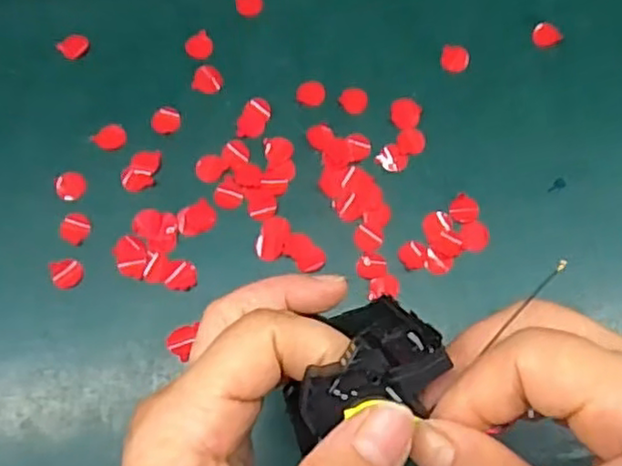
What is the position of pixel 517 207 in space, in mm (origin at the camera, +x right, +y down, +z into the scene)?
(115, -14, 355)

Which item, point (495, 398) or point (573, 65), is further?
point (573, 65)

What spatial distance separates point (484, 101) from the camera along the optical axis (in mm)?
375

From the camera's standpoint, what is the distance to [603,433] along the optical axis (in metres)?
0.16

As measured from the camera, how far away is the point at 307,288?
0.25 metres

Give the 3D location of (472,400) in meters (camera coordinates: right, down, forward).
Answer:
(0.047, 0.048, 0.187)

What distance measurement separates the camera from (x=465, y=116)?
37.3cm

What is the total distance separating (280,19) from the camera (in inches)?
15.75

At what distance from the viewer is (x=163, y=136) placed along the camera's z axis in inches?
15.05

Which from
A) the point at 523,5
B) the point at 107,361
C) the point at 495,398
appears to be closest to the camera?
the point at 495,398

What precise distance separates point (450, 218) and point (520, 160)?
55 mm

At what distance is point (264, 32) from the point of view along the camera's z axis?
0.40 m

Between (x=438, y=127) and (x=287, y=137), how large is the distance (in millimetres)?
88

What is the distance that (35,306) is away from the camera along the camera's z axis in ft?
1.17

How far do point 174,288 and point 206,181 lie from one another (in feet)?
0.20

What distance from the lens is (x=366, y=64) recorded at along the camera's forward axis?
0.39m

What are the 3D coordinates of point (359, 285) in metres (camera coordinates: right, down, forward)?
(0.026, 0.028, 0.346)

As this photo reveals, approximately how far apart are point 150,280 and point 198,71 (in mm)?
127

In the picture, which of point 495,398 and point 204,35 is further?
point 204,35

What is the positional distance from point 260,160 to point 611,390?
24.9cm

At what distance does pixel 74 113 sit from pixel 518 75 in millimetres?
266

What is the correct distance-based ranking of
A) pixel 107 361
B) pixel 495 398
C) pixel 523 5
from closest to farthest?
pixel 495 398
pixel 107 361
pixel 523 5
